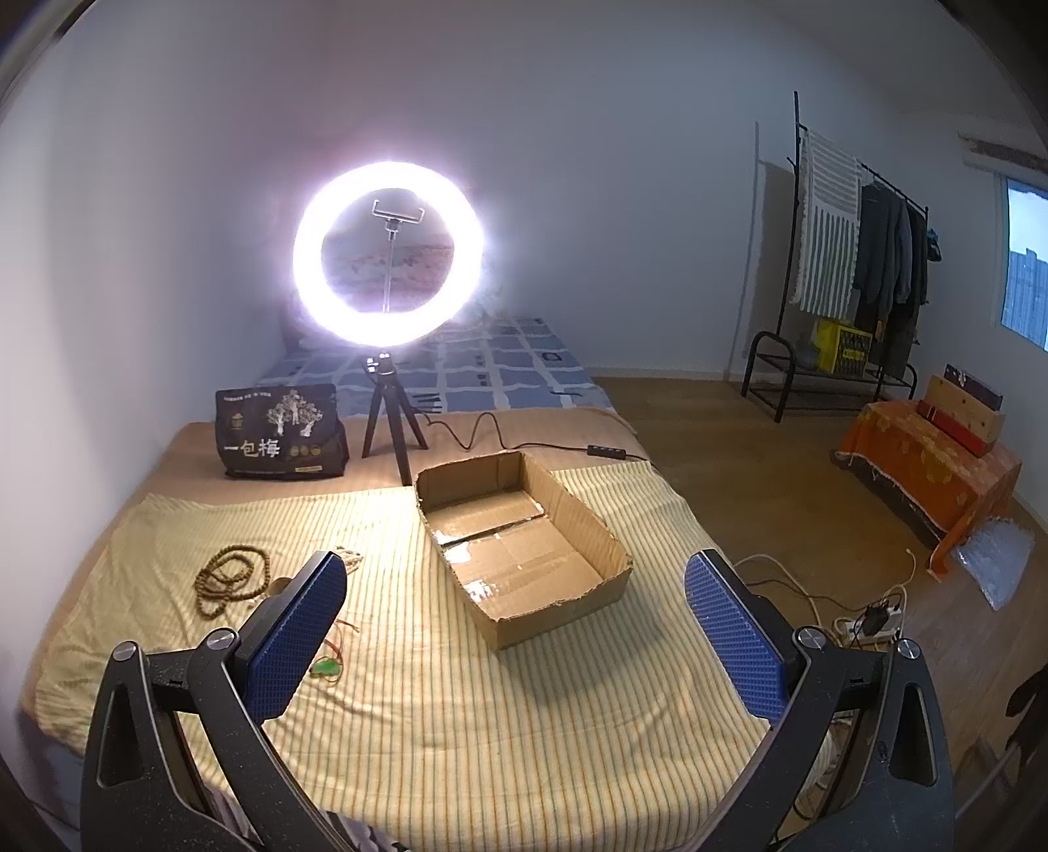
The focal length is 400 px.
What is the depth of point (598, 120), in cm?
139.7
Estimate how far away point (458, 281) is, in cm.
54.0
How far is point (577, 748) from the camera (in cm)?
26.8
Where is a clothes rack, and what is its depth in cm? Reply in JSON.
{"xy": [787, 365], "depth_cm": 162.1}
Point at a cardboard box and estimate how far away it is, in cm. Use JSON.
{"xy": [532, 560], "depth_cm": 46.8}
